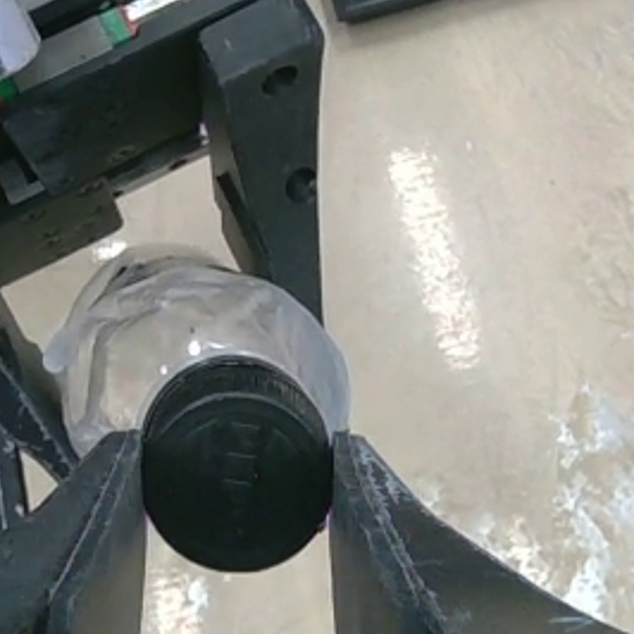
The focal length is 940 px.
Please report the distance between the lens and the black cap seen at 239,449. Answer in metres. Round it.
Approximately 0.14 m

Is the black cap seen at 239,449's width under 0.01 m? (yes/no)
No

